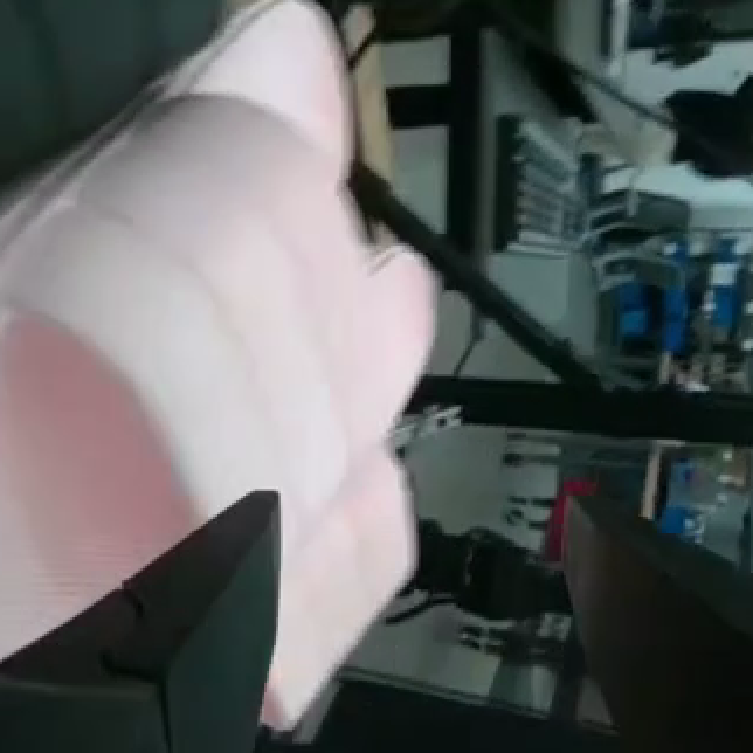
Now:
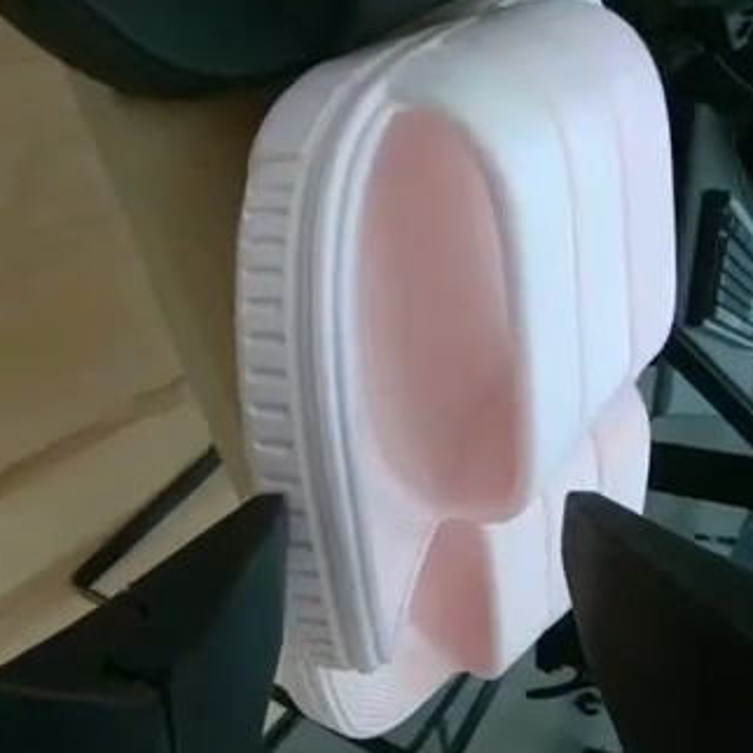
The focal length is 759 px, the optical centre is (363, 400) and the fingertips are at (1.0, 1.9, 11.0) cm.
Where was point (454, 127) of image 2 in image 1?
[74, 339]
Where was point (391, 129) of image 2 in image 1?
[3, 341]
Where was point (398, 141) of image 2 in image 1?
[15, 349]
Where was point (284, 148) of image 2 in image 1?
out of view
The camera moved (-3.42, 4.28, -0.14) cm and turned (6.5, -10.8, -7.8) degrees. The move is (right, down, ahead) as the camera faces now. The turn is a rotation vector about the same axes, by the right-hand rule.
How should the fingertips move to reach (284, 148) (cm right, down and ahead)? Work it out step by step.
Match in image 1: out of view, so can't triangulate
Estimated depth: about 10.4 cm
Right of the camera = (x - centre x) * depth / focal length = (284 - 363) * 10.4 / 759 = -1.1 cm
Down from the camera = (y - centre y) * depth / focal length = (148 - 400) * 10.4 / 759 = -3.5 cm
Offset = (right, down, depth) - fingertips = (-1.1, -3.5, 10.4) - (1.0, 1.9, 11.0) = (-2.1, -5.4, -0.6) cm
If I closed now, would that point be between the fingertips? no
